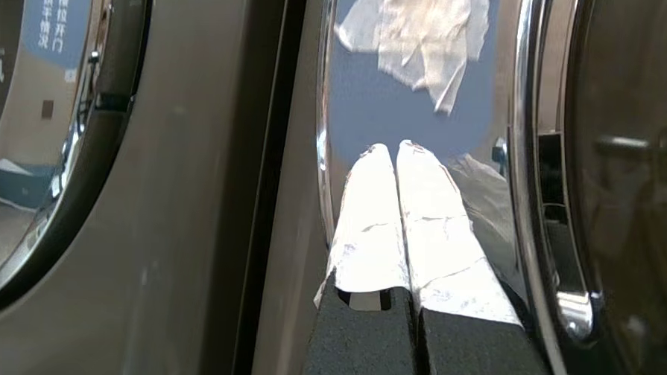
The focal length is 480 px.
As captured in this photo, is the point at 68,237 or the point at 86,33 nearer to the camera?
the point at 86,33

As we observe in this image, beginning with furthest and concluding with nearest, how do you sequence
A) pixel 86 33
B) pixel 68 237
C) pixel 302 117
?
pixel 68 237 → pixel 86 33 → pixel 302 117

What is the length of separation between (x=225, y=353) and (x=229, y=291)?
4.5 centimetres

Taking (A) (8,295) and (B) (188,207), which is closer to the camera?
(B) (188,207)

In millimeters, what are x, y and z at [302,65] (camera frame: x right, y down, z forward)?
(-17, -67, 269)

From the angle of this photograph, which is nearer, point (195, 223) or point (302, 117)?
point (302, 117)

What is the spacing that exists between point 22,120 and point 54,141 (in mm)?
32

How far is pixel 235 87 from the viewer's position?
0.32 m

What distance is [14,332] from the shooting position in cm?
37.1

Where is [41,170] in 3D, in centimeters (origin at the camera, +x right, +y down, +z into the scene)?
(-20.2, -1.2, 34.5)

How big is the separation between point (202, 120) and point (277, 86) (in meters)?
0.05

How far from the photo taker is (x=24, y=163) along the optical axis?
0.35m

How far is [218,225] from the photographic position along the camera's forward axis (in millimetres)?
325

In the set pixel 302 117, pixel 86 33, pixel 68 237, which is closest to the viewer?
pixel 302 117

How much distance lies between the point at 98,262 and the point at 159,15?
0.17 metres

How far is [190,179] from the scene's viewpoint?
1.044 ft

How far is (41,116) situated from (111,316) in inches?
5.64

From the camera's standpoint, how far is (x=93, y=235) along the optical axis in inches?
13.28

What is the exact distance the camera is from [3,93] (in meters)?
0.38

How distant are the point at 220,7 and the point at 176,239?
15.1 centimetres

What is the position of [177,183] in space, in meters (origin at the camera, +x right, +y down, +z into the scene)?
(-0.099, -0.003, 0.318)

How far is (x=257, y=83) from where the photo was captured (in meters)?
0.32

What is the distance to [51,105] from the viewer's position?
1.086 feet
